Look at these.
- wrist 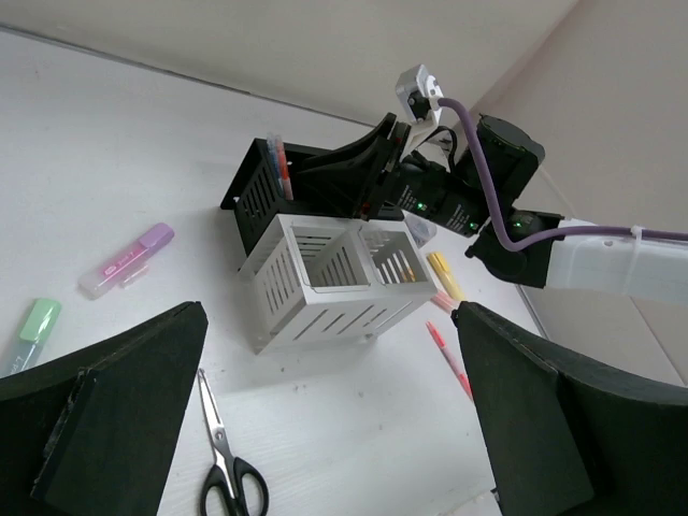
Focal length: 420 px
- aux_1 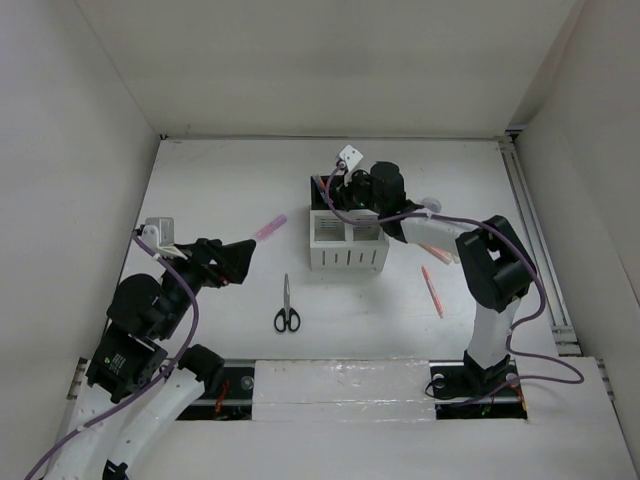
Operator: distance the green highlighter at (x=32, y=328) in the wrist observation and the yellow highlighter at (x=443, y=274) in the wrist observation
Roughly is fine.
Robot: approximately 585 millimeters
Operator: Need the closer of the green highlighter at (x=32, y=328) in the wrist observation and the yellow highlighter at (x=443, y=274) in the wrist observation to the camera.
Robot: the green highlighter
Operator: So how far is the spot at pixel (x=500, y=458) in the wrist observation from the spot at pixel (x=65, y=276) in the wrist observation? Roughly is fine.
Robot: approximately 447 millimeters
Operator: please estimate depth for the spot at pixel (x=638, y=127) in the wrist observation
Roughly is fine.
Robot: approximately 761 millimeters
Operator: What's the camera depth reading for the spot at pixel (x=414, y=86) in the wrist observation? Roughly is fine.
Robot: approximately 366 millimeters
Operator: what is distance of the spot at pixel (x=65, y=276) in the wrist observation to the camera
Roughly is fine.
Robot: approximately 417 millimeters
